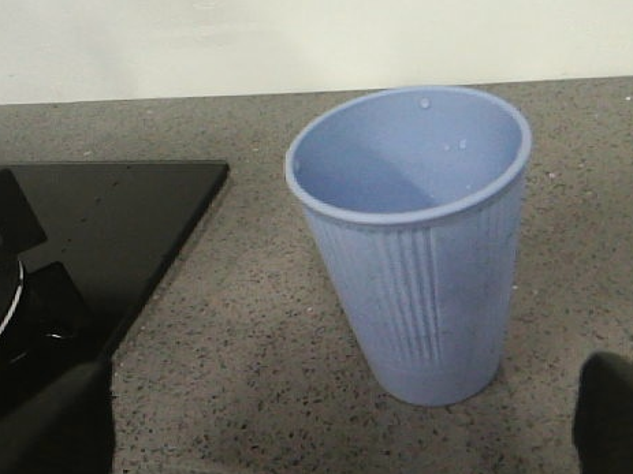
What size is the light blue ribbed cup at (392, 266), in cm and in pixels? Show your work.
Real size ≈ 11.6 cm
Edge pixels: (377, 380), (417, 88)
Size in the image = √((417 - 377)² + (380 - 88)²) = 295 px
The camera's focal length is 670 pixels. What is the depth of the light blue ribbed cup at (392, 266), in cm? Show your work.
Depth = focal length · real size / size in the image = 670 · 11.6 / 295 = 26.3 cm
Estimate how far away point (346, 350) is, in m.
0.30
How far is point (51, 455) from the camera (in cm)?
8.4
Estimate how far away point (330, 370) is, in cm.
29.0
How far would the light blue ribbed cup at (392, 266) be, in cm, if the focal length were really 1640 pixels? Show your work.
Depth = focal length · real size / size in the image = 1640 · 11.6 / 295 = 64.5 cm
